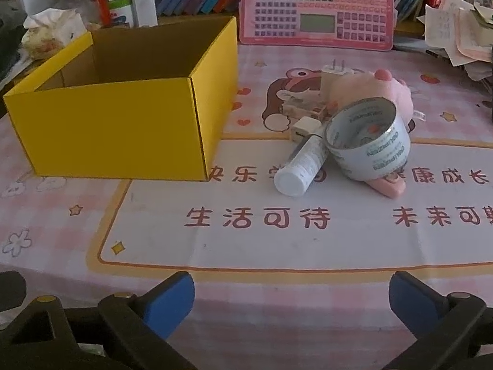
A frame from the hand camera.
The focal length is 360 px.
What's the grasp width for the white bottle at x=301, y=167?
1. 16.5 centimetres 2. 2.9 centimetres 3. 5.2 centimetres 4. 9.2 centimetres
2

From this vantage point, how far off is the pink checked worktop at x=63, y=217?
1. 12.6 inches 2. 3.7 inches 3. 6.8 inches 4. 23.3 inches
1

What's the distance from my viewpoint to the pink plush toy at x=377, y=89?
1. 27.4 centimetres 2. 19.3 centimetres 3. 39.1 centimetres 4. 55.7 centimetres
3

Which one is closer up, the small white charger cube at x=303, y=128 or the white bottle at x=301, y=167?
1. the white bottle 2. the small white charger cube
1

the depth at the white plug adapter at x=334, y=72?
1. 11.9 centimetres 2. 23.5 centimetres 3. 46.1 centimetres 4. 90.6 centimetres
3

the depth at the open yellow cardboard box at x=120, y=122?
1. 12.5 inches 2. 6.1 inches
1

